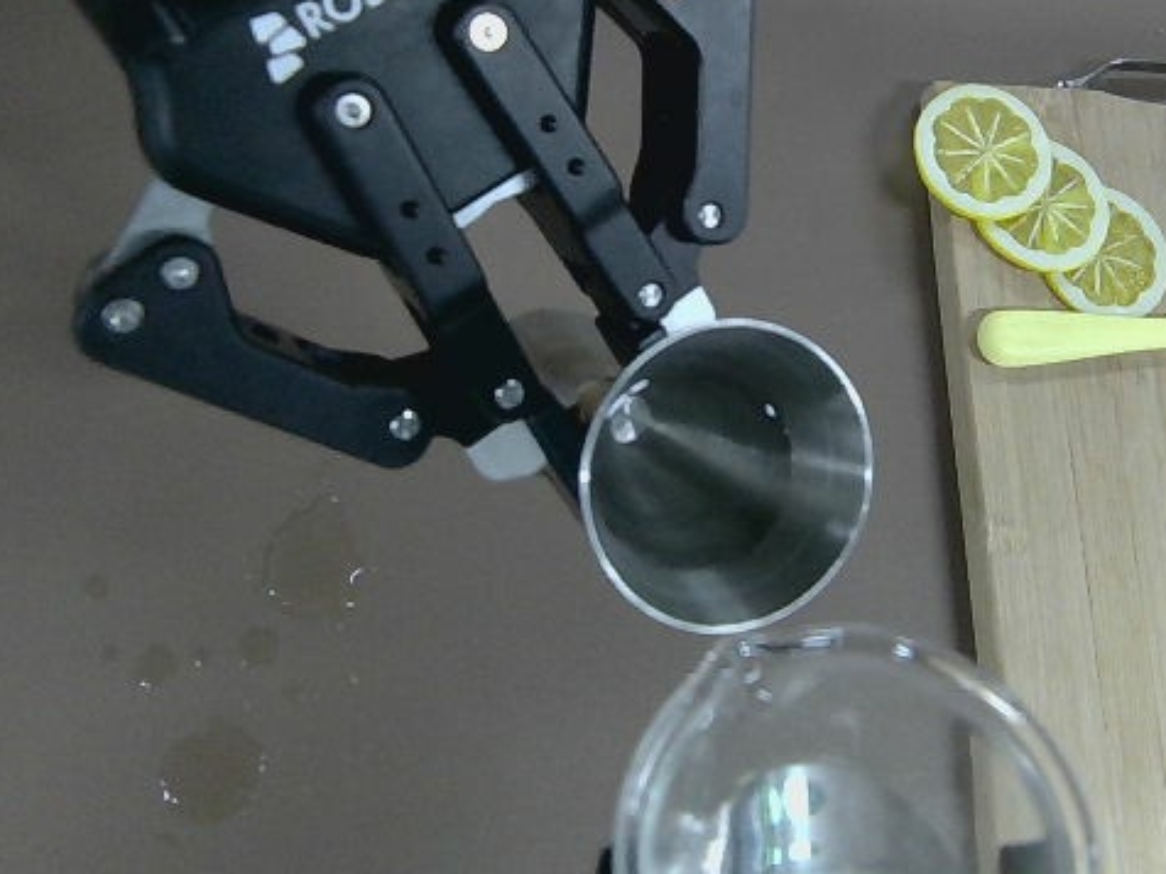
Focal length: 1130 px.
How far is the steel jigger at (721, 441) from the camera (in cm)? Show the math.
Actual size ≈ 4.8 cm
Edge pixels: (706, 323), (747, 629)
Size in pixels = √((747 - 706)² + (629 - 323)²) = 309 px
Depth = focal length · actual size / size in pixels = 1130 · 4.8 / 309 = 17.6 cm
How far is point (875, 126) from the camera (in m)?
0.474
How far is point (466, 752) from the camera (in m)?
0.374
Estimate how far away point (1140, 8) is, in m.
0.525
